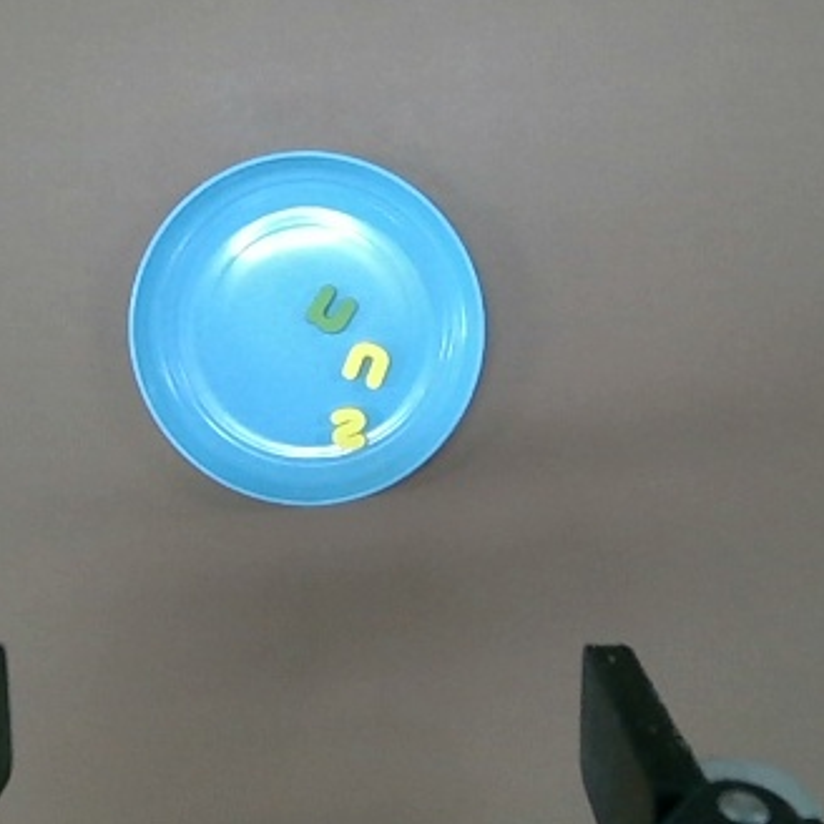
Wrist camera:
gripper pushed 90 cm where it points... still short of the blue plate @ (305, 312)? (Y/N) N
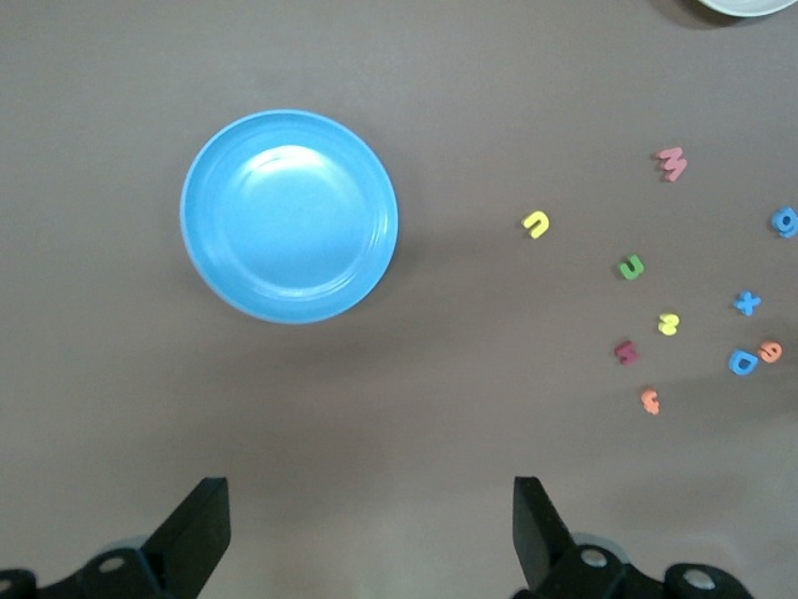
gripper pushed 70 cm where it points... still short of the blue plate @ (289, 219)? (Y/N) N
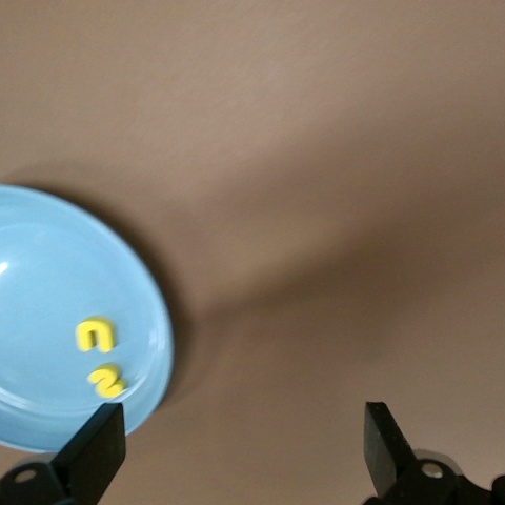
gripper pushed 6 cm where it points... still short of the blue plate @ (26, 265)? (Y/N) Y
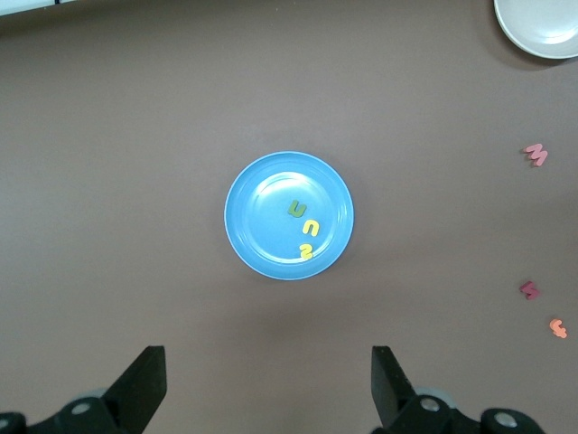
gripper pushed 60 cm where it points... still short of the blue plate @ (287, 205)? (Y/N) N
